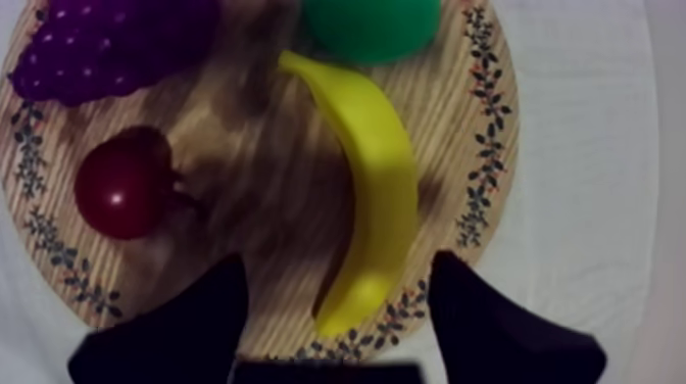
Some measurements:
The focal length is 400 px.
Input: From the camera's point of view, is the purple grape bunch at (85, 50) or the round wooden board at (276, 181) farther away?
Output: The round wooden board
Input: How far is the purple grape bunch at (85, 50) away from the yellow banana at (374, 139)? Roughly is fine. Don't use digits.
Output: Fourteen centimetres
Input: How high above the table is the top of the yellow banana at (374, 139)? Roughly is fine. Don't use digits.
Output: Four centimetres
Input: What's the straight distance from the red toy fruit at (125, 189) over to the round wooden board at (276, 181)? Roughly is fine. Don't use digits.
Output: Eight centimetres
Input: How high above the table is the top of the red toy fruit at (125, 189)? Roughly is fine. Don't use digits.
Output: Four centimetres
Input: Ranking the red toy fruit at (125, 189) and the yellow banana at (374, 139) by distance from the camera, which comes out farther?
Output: The yellow banana
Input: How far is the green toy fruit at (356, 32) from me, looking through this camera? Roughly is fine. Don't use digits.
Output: Sixteen centimetres
